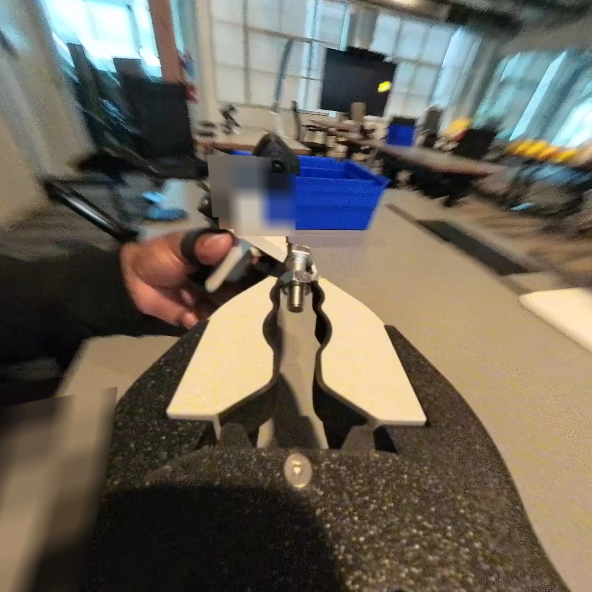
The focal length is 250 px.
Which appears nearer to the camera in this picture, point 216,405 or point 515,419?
point 216,405

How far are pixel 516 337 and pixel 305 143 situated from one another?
4.384 metres

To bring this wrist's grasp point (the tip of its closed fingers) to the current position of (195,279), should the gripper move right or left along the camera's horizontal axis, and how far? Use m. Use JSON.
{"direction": "left", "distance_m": 0.082}

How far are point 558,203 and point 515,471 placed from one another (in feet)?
18.965

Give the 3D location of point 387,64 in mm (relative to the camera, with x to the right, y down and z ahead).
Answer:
(1617, -4102, 4409)

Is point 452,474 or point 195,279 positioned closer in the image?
point 452,474

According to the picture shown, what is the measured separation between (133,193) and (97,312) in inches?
124.57

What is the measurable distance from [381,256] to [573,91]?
23.297ft

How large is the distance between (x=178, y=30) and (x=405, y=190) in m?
5.247

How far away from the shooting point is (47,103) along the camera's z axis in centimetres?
256.0

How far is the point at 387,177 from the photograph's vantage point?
305.5 centimetres

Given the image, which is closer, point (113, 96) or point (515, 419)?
point (515, 419)

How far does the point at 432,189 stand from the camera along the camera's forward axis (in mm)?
2519

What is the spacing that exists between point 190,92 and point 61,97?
177.9 centimetres

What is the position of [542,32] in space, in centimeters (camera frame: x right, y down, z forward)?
(452.4, -484.1, 456.4)

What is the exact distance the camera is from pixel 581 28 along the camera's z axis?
4.187 meters

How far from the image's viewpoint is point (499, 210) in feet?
12.530

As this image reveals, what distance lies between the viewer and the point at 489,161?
153.04 inches

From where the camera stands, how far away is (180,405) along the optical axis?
64 millimetres

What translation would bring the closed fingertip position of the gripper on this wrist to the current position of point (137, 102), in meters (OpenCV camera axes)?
(-1.218, -1.476, 1.765)

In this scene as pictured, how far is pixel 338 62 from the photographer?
430.1cm

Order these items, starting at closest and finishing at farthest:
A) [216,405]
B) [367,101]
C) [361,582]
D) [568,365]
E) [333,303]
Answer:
[361,582]
[216,405]
[333,303]
[568,365]
[367,101]

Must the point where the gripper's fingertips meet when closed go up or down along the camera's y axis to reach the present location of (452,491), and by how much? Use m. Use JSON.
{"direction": "down", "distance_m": 0.047}

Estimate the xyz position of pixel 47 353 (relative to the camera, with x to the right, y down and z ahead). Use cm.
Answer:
(-26.5, 6.1, 26.4)

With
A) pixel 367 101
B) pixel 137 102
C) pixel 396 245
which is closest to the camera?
pixel 396 245

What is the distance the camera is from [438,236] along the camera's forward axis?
550 millimetres

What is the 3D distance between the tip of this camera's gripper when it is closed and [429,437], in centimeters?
10.1
